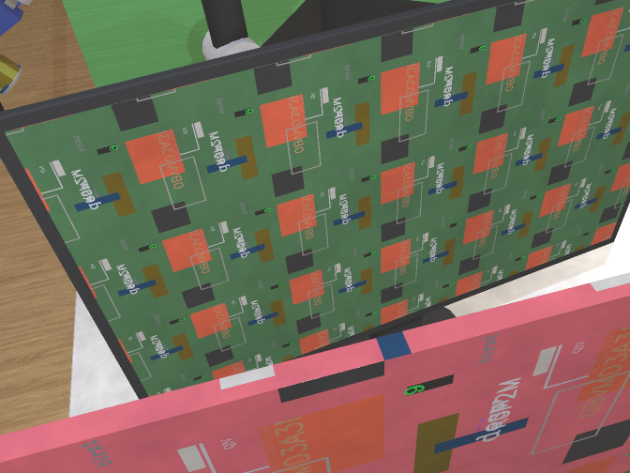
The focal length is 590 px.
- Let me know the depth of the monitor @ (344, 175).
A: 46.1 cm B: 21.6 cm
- A
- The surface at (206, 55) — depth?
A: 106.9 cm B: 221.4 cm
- A
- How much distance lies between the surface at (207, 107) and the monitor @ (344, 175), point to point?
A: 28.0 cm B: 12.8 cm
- B
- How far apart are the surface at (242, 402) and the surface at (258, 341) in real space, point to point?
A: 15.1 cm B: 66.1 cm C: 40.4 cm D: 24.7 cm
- A
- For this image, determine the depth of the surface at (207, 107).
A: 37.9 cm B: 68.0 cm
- A
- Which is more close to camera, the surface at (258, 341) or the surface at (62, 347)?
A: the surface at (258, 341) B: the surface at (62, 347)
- A
